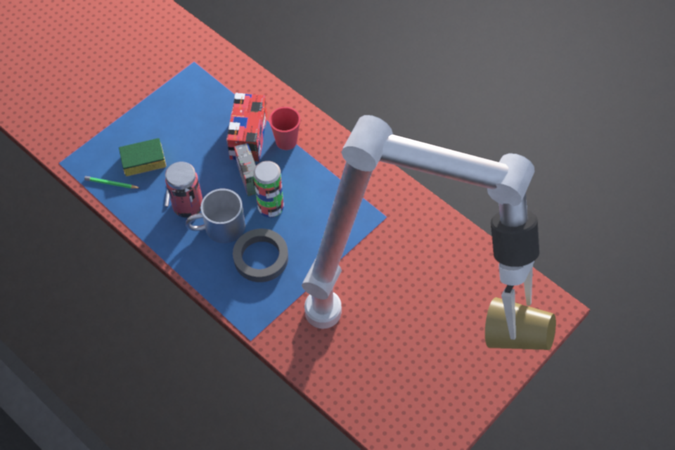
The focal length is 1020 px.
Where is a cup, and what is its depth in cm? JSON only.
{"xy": [285, 126], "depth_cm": 217.2}
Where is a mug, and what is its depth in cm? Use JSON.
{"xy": [221, 216], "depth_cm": 207.9}
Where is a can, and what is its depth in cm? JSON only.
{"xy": [268, 189], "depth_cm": 198.7}
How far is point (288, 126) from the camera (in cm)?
217.1
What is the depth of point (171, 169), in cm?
199.8
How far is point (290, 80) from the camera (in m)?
3.37
